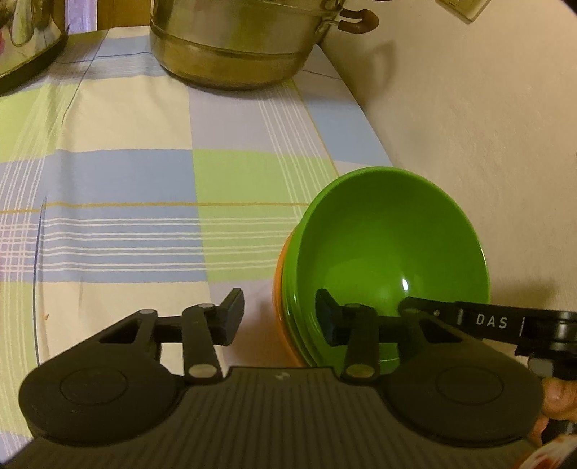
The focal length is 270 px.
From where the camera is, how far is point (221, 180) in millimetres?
272

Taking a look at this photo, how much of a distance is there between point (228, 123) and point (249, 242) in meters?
0.159

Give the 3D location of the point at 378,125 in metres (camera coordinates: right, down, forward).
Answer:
(0.167, -0.176, 0.416)

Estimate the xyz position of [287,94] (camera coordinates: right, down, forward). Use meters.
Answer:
(0.011, -0.206, 0.379)

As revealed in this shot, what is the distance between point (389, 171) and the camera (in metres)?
0.168

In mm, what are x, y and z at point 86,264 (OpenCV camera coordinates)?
(-170, 31, 189)

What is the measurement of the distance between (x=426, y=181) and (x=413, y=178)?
10 mm

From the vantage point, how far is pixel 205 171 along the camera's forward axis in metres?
0.270

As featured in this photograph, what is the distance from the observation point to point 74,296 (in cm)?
17.4

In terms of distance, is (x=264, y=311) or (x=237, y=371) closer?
(x=237, y=371)

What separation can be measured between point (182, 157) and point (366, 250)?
0.206 metres

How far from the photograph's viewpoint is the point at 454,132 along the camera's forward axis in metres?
0.287

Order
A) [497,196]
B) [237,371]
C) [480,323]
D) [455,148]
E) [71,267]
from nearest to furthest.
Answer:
[237,371]
[480,323]
[71,267]
[497,196]
[455,148]

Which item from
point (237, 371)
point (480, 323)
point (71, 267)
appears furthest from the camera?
point (71, 267)

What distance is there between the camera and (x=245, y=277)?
0.235 metres

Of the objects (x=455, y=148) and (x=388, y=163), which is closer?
(x=455, y=148)

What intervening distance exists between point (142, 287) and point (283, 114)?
28.3 centimetres

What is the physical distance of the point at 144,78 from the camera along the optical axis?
30.6 cm

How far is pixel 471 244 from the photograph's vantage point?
16.0 centimetres

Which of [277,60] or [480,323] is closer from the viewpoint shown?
[480,323]

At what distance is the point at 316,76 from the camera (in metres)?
0.436

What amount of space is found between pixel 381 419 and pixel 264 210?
0.240m

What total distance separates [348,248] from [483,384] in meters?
0.163
